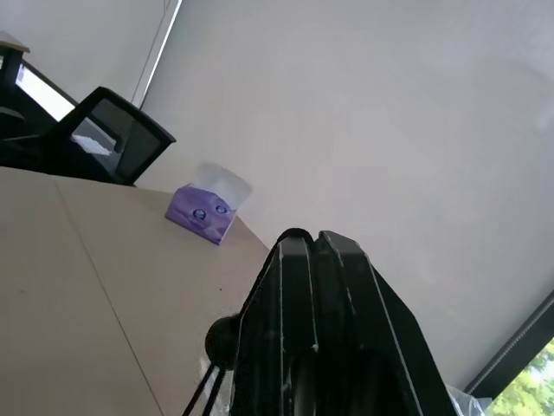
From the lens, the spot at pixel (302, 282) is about 6.8 centimetres away.
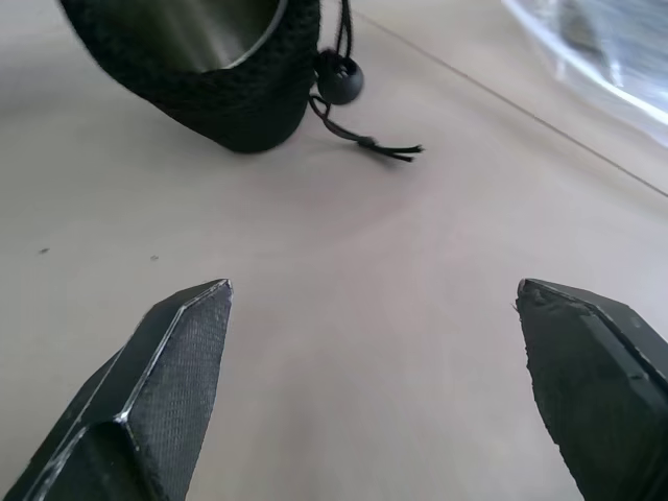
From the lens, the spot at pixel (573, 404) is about 7.4 centimetres away.
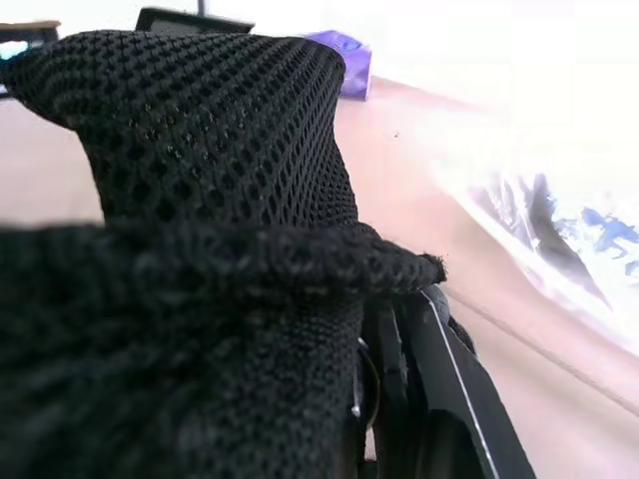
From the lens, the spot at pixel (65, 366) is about 3.7 centimetres away.
